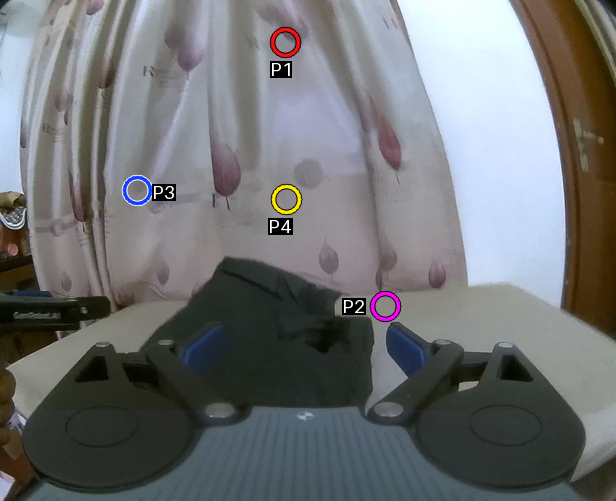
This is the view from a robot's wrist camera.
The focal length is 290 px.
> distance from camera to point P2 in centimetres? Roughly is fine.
64 cm
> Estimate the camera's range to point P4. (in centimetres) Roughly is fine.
74 cm
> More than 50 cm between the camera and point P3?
yep
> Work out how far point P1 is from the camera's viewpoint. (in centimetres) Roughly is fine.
68 cm
